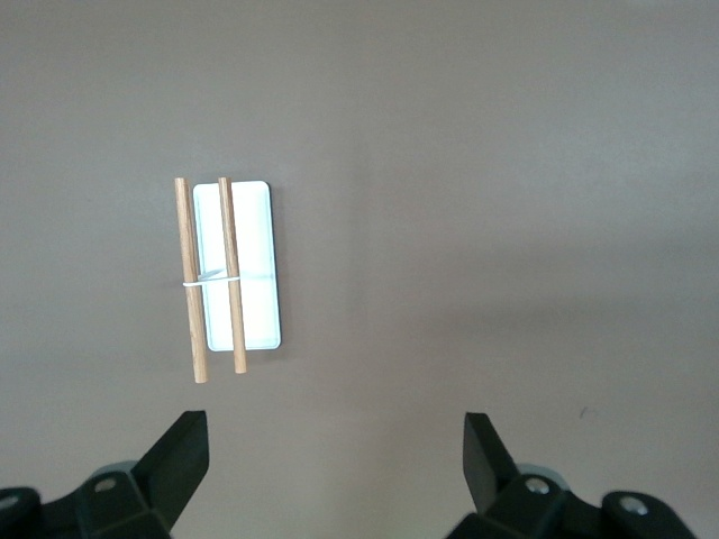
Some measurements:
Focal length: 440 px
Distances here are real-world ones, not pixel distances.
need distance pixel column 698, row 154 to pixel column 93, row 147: 33.6 inches.
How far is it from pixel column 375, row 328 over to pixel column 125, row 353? 14.9 inches.
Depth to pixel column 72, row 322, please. 25.4 inches.
